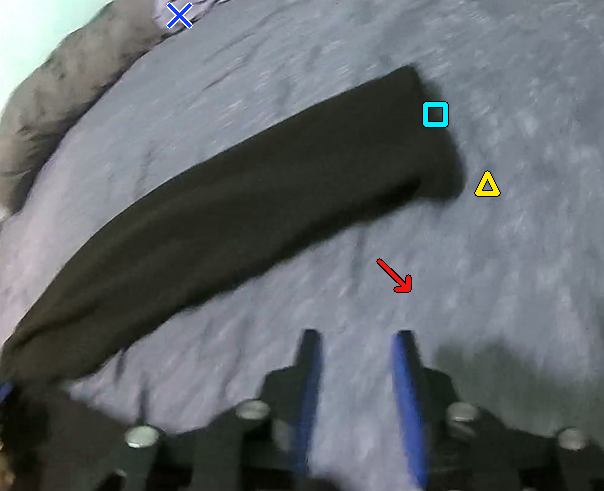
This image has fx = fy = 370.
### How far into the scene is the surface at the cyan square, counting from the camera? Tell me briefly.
8.3 inches, roughly.

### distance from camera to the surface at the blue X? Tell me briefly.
25.3 inches or so.

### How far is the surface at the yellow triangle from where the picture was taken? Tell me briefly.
Its depth is about 7.5 inches.

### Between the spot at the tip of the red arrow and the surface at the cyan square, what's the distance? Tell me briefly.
Roughly 4.4 inches.

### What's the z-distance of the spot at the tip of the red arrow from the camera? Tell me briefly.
About 7.7 inches.

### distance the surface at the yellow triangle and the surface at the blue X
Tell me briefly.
I get 29.4 inches.

